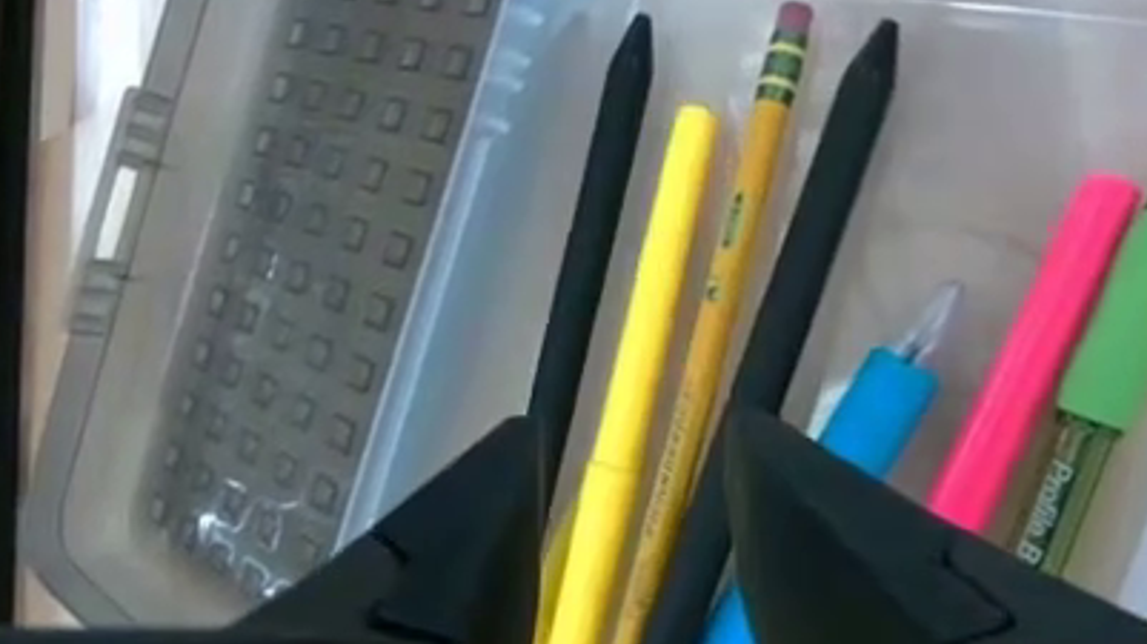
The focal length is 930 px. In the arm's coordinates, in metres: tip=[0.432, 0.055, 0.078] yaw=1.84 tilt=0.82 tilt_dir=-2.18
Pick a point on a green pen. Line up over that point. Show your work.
Green pen: pixel (1105, 387)
Going straight down, the gripper lands at: (844, 486)
Offset right in the picture ≈ 0.044 m
Offset up in the picture ≈ 0.013 m
Picture right, in the arm's axes = (cos(yaw), sin(yaw)) = (cos(1.84), sin(1.84)) = (-0.266, 0.964)
Picture up, in the arm's axes = (-sin(yaw), cos(yaw)) = (-0.964, -0.266)
Move = offset right × picture right + offset up × picture up = 0.044 × (-0.266, 0.964) + 0.013 × (-0.964, -0.266) = (-0.024, 0.039) m
Goal = tip + move = (0.432, 0.055) + (-0.024, 0.039) = (0.408, 0.094) m
Length of the move = √((-0.024)² + 0.039²) = 0.046 m
Lined up before moving (within 0.02 m)? 0.046 ≥ 0.02, so no
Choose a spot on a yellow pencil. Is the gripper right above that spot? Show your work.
Yellow pencil: pixel (673, 479)
Going straight down, the gripper lands at: (844, 486)
Offset right in the picture ≈ -0.030 m
Offset up in the picture ≈ 0.001 m
Picture right, in the arm's axes = (cos(yaw), sin(yaw)) = (cos(1.84), sin(1.84)) = (-0.266, 0.964)
Picture up, in the arm's axes = (-sin(yaw), cos(yaw)) = (-0.964, -0.266)
Move = offset right × picture right + offset up × picture up = -0.030 × (-0.266, 0.964) + 0.001 × (-0.964, -0.266) = (0.007, -0.029) m
Goal = tip + move = (0.432, 0.055) + (0.007, -0.029) = (0.439, 0.026) m
Length of the move = √(0.007² + (-0.029)²) = 0.030 m
Lined up (within 0.02 m)? 0.030 ≥ 0.02, so no
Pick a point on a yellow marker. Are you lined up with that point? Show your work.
Yellow marker: pixel (616, 462)
Going straight down, the gripper lands at: (844, 486)
Offset right in the picture ≈ -0.041 m
Offset up in the picture ≈ 0.005 m
Picture right, in the arm's axes = (cos(yaw), sin(yaw)) = (cos(1.84), sin(1.84)) = (-0.266, 0.964)
Picture up, in the arm's axes = (-sin(yaw), cos(yaw)) = (-0.964, -0.266)
Move = offset right × picture right + offset up × picture up = -0.041 × (-0.266, 0.964) + 0.005 × (-0.964, -0.266) = (0.006, -0.041) m
Goal = tip + move = (0.432, 0.055) + (0.006, -0.041) = (0.438, 0.014) m
Length of the move = √(0.006² + (-0.041)²) = 0.041 m
Lined up (within 0.02 m)? 0.041 ≥ 0.02, so no
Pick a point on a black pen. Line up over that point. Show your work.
Black pen: pixel (865, 93)
Going straight down, the gripper lands at: (844, 486)
Offset right in the picture ≈ 0.013 m
Offset up in the picture ≈ 0.070 m
Picture right, in the arm's axes = (cos(yaw), sin(yaw)) = (cos(1.84), sin(1.84)) = (-0.266, 0.964)
Picture up, in the arm's axes = (-sin(yaw), cos(yaw)) = (-0.964, -0.266)
Move = offset right × picture right + offset up × picture up = 0.013 × (-0.266, 0.964) + 0.070 × (-0.964, -0.266) = (-0.071, -0.006) m
Goal = tip + move = (0.432, 0.055) + (-0.071, -0.006) = (0.361, 0.049) m
Length of the move = √((-0.071)² + (-0.006)²) = 0.071 m
Lined up before moving (within 0.02 m)? 0.071 ≥ 0.02, so no
